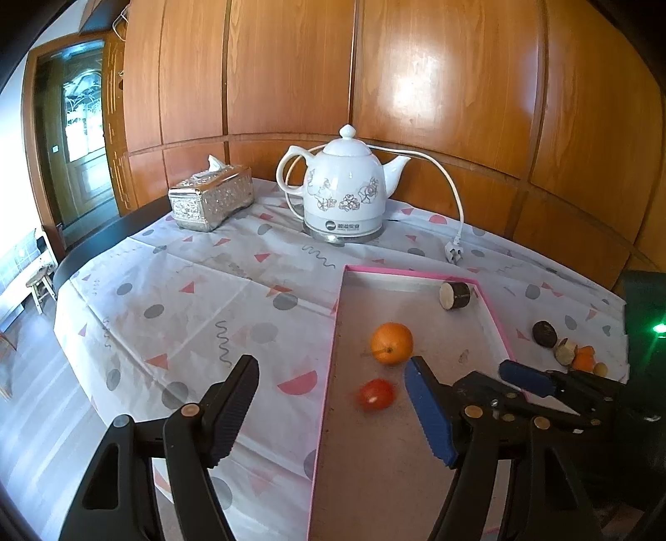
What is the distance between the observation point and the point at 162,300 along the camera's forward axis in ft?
0.98

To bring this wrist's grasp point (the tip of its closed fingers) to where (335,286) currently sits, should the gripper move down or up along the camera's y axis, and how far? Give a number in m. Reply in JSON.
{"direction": "up", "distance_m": 0.039}

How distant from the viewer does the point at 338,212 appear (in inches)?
15.49

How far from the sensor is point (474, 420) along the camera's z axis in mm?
64

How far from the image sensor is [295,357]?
24.4 centimetres

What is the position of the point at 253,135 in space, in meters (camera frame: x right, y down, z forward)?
(-0.203, -0.410, 0.565)

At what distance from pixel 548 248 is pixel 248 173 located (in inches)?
27.51

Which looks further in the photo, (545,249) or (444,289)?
(545,249)

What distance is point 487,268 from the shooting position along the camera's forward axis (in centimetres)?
38.9

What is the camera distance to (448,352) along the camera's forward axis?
24.8 cm

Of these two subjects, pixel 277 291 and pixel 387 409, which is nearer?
pixel 387 409

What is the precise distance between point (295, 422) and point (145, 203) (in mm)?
1264

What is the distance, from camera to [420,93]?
365 mm

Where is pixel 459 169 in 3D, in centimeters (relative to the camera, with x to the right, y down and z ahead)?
(25.9, -24.2, 42.5)

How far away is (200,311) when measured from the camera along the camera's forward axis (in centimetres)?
28.9

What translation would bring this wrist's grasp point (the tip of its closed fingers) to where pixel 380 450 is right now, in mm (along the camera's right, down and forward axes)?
(39, 91, 39)

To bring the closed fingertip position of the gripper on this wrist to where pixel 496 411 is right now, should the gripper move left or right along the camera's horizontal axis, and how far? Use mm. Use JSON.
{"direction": "right", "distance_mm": 95}

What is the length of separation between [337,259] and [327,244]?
2.29 inches

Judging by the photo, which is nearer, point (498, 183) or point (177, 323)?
point (177, 323)

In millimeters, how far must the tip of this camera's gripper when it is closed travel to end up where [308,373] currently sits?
111

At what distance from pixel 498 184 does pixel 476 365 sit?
1.265ft

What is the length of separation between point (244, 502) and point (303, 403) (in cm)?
10.1

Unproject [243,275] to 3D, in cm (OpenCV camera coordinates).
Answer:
(-12.4, -2.1, 35.0)

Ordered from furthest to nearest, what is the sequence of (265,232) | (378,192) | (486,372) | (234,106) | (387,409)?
(234,106), (265,232), (378,192), (486,372), (387,409)

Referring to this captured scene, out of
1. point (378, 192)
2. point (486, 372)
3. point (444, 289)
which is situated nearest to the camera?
point (486, 372)

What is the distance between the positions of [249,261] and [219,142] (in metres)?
0.49

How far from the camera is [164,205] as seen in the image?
2.048 ft
